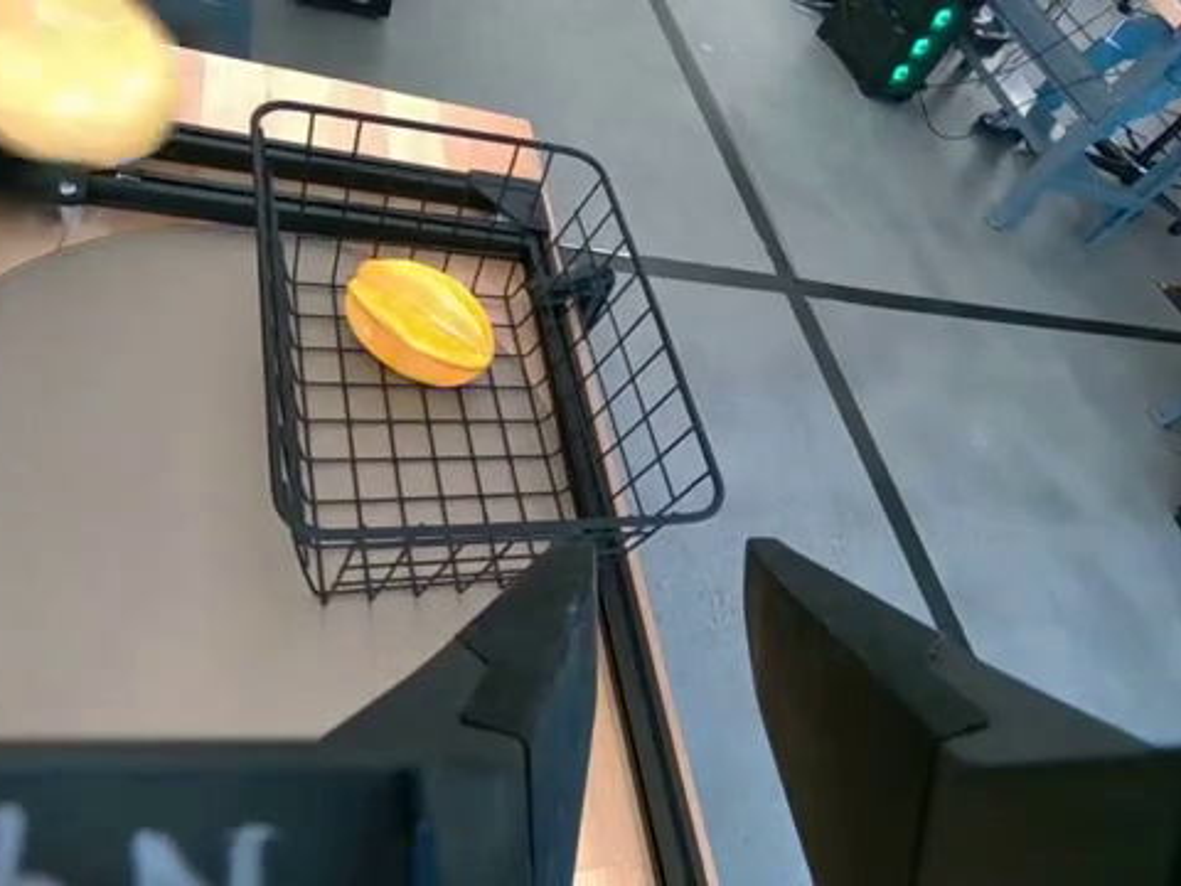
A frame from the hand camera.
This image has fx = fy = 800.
What would you say the width of the yellow fruit seen at column 414, row 316 is (centimeters)? Something like 10 cm.
From this vantage point, how far off is the basket (centimeters)? About 50 cm from the camera.
Using depth, how far is the basket seen at column 436, row 481 from the yellow fruit seen at column 414, row 316 (centimeters)? Somewhere around 11 cm.
